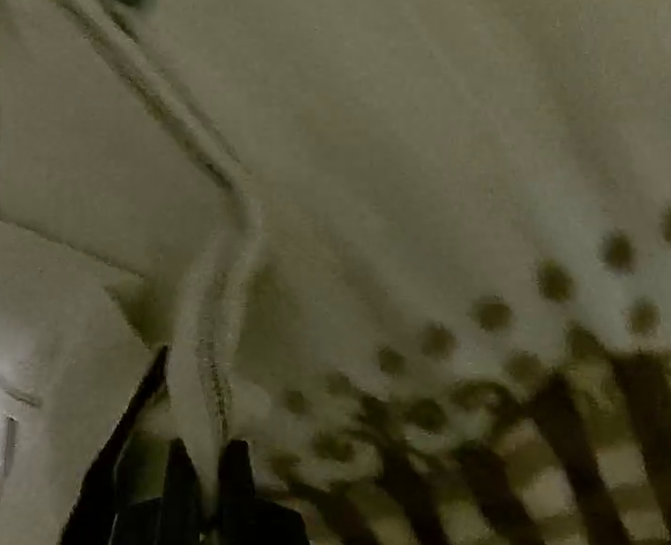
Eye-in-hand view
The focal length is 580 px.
measured depth of the spot at pixel (528,244) - 116 mm
nearer item, the spot at pixel (524,495) vs the spot at pixel (274,454) - the spot at pixel (524,495)
which nearer the spot at pixel (404,172) or the spot at pixel (636,85) - the spot at pixel (636,85)
